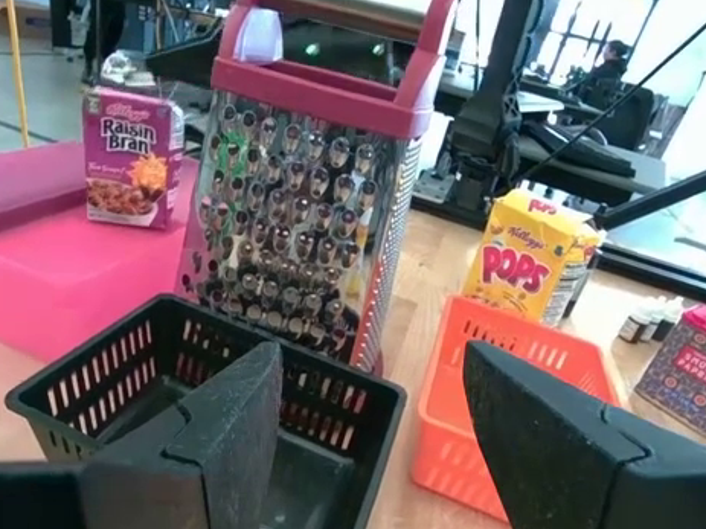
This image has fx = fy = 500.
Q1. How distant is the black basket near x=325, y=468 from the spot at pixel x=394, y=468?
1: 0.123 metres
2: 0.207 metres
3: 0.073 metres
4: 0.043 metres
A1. 4

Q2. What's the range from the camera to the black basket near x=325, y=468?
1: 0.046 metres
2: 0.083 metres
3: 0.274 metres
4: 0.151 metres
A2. 3

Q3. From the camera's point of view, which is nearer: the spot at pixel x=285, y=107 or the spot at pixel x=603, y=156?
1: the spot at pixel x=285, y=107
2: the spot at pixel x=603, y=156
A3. 1

